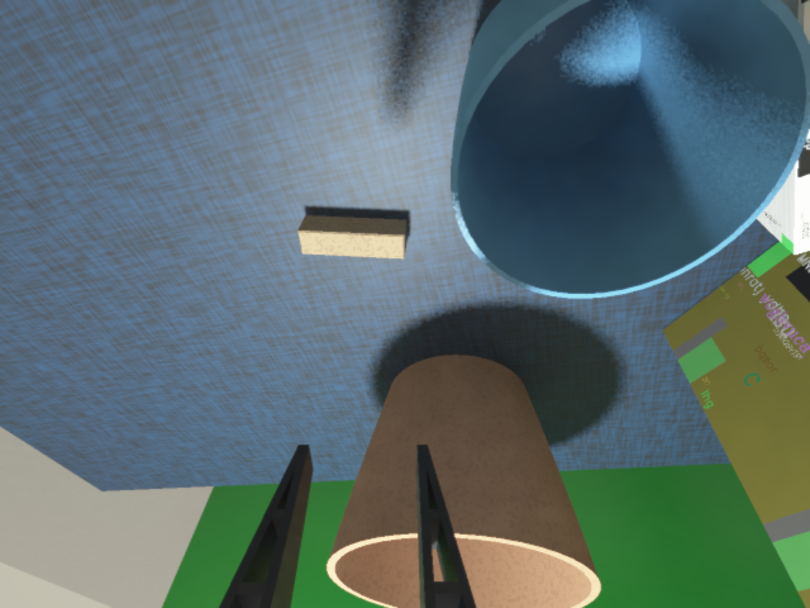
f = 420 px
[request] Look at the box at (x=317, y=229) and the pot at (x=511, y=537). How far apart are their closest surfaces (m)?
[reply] 0.098
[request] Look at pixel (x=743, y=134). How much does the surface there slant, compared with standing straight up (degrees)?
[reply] 3
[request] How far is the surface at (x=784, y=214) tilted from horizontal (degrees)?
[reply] 90
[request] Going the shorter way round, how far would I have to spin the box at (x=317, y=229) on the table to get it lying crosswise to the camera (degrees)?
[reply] 0
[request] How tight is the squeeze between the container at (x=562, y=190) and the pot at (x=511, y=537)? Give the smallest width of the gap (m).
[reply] 0.127
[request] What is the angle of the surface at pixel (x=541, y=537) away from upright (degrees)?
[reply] 7
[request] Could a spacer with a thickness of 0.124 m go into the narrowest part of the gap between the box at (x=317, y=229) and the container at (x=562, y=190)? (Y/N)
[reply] N
